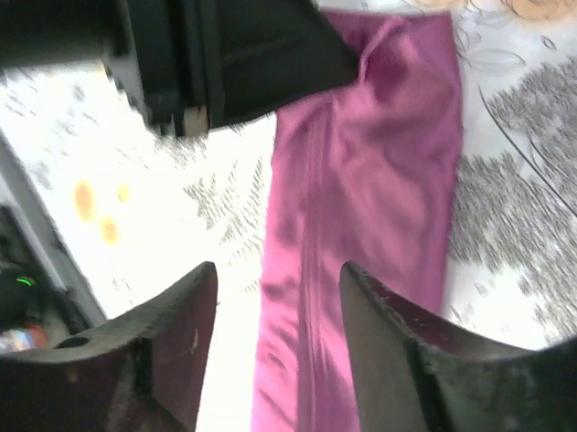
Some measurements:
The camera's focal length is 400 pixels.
- sensor-to-point at column 530, row 132 distance: 15.6 centimeters
- napkin (x, y): column 373, row 180
